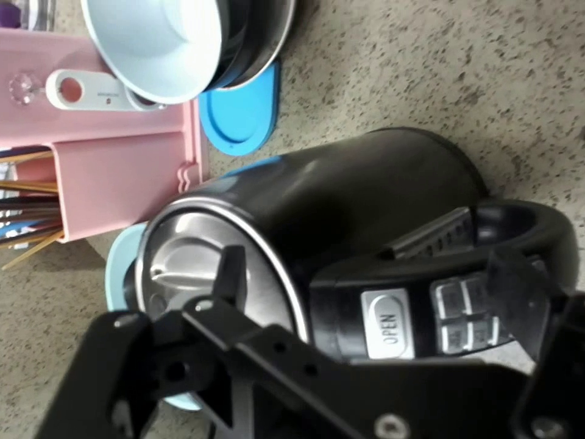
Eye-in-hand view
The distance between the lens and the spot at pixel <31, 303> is 606 mm.
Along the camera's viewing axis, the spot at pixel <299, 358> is 88 mm out.
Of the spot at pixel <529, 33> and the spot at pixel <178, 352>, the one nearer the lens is the spot at pixel <178, 352>.
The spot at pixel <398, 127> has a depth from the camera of 384 mm.
